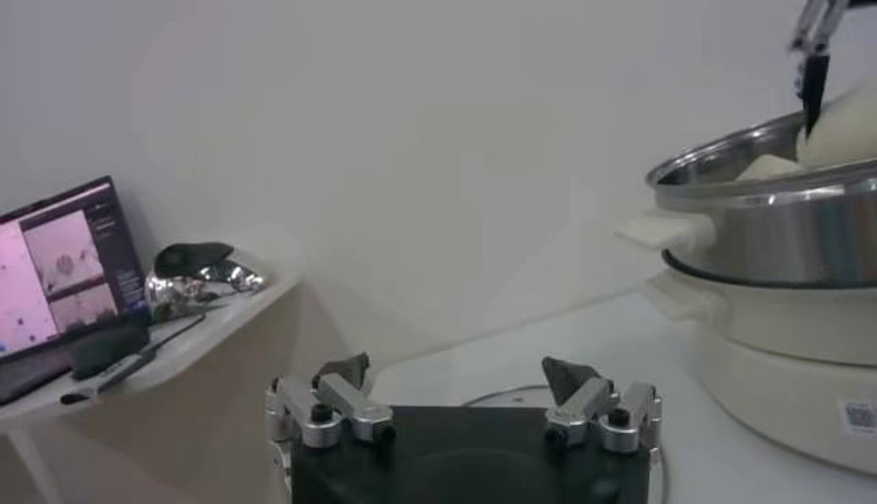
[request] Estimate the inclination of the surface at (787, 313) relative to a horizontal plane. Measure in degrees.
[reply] 87 degrees
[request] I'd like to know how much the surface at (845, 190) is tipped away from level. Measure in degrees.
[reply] 82 degrees
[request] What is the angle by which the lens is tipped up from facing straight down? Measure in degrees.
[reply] 79 degrees
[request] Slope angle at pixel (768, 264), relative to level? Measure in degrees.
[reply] 88 degrees
